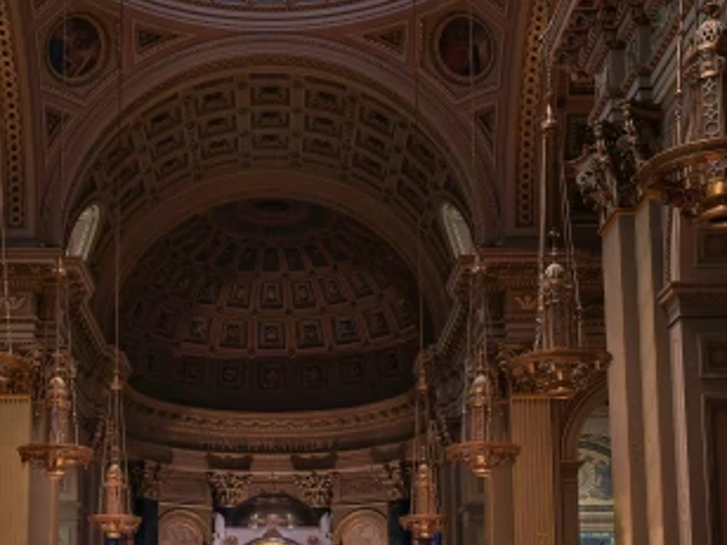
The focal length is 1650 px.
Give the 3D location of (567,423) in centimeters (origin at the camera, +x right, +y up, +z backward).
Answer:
(268, -199, -2195)

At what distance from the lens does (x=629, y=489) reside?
14.8 metres

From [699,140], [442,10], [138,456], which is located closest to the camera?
[699,140]

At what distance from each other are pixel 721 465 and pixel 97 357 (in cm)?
1647

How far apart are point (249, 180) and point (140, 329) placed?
5.14 meters

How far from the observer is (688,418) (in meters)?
13.4

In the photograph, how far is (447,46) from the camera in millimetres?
24498

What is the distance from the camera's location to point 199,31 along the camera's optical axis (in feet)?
80.9

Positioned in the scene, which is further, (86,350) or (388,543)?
(388,543)

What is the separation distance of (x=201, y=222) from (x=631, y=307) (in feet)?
58.2

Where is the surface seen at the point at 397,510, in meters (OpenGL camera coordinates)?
(0.67, -4.71, -32.82)

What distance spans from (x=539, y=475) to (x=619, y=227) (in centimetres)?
708

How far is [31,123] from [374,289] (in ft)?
37.9

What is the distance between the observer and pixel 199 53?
976 inches

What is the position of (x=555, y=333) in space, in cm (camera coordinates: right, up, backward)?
(157, -50, -1359)

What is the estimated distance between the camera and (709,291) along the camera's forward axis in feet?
44.3

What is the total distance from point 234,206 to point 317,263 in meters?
2.38

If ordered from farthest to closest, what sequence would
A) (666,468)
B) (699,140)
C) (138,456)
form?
(138,456) > (666,468) > (699,140)

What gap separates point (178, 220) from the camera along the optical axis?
28.7m

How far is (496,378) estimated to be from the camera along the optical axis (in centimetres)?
2255

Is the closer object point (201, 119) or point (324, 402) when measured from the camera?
point (201, 119)

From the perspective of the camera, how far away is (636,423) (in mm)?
14769
